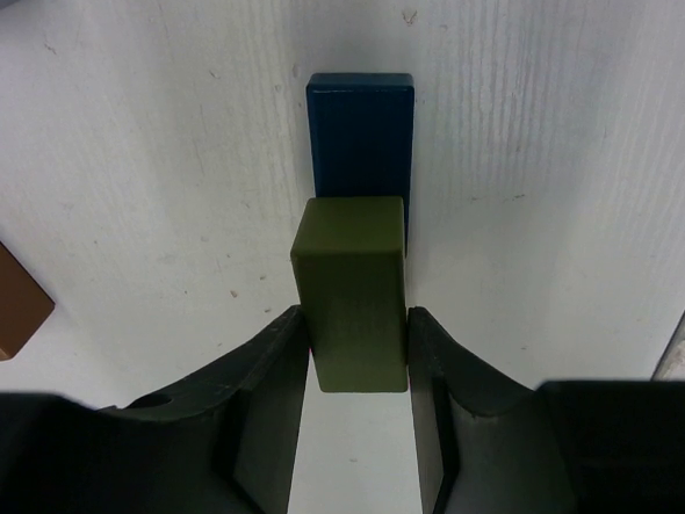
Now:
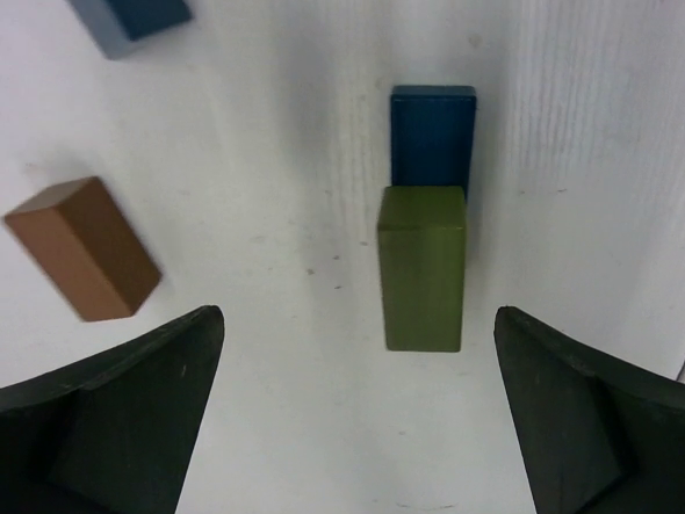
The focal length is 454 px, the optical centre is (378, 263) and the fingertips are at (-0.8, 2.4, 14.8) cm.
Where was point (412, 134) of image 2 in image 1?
[337, 133]
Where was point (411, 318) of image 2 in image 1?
[346, 357]
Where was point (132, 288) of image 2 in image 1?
[11, 324]
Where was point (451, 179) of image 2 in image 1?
[387, 187]
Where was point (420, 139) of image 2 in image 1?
[348, 140]
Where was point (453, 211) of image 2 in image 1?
[389, 228]
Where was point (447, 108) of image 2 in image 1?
[379, 101]
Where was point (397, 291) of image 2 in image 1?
[324, 329]
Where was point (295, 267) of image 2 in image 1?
[215, 289]
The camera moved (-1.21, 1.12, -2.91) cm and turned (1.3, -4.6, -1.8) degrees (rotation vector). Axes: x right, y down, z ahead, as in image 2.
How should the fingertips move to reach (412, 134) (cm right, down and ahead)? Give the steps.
Same point in image 1: (337, 133)
Lens distortion: small
Corrected for the turn = (337, 133) rotated by (-1.3, 4.6, 1.8) degrees = (378, 144)
Shift in x = 378 - 412 = -34 px
Pixels from centre = 378 - 378 = 0 px
Depth = (focal length * move right - pixels from centre * move ahead) / shift = (454 * (-1.21) - 0 * (-2.91)) / (-34) = (-549.34 - 0) / (-34) = -549.34 / (-34) = 16.2 cm
Right of the camera = (x - centre x) * depth / focal length = (412 - 378) * 16.2 / 454 = 1.2 cm
Down from the camera = (y - centre y) * depth / focal length = (134 - 263) * 16.2 / 454 = -4.6 cm
Offset = (right, down, depth) - fingertips = (1.2, -4.6, 16.2) - (-0.8, 2.4, 14.8) = (2.0, -7.0, 1.4) cm
Between the fingers? no
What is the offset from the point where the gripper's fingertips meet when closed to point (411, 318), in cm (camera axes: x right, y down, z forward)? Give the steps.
Same point in image 1: (346, 357)
Lens distortion: small
Corrected for the turn = (346, 357) rotated by (-1.3, 4.6, 1.8) degrees = (379, 367)
Shift in y = 367 - 318 = 49 px
Pixels from centre = 367 - 263 = 104 px
Depth = (focal length * move down - pixels from centre * move ahead) / shift = (454 * 1.12 - 104 * (-2.91)) / 49 = (508.48 - (-302.64)) / 49 = 811.12 / 49 = 16.6 cm
Right of the camera = (x - centre x) * depth / focal length = (411 - 378) * 16.6 / 454 = 1.2 cm
Down from the camera = (y - centre y) * depth / focal length = (318 - 263) * 16.6 / 454 = 2.0 cm
Offset = (right, down, depth) - fingertips = (1.2, 2.0, 16.6) - (-0.8, 2.4, 14.8) = (2.0, -0.4, 1.8) cm
Between the fingers? maybe
